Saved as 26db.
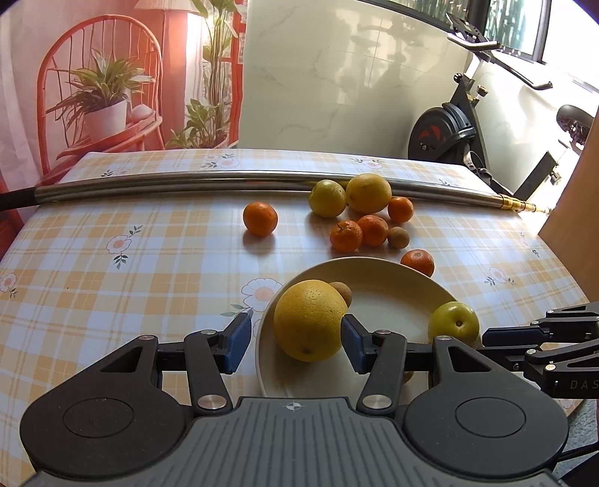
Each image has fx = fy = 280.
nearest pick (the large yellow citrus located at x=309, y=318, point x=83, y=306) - the large yellow citrus located at x=309, y=318
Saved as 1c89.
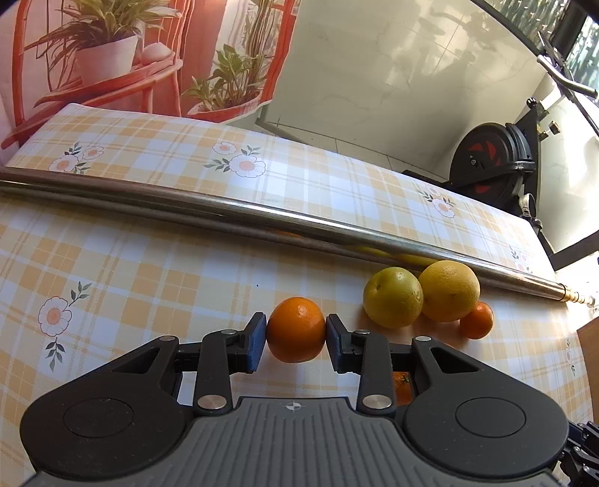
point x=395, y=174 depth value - 36 cm
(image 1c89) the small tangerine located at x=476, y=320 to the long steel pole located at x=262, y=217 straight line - 21 cm
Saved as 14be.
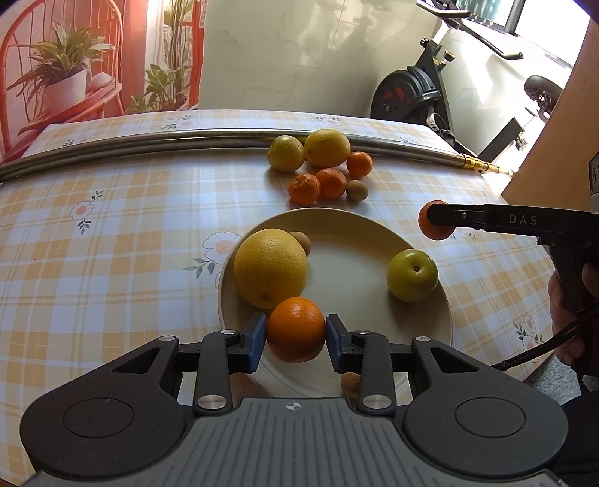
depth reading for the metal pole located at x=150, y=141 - 31 cm
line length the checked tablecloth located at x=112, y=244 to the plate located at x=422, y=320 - 29 cm
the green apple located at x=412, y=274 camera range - 22 cm
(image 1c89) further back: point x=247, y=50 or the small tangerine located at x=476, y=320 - point x=247, y=50
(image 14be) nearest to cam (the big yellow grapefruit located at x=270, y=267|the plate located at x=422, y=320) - the big yellow grapefruit
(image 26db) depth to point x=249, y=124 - 129 cm
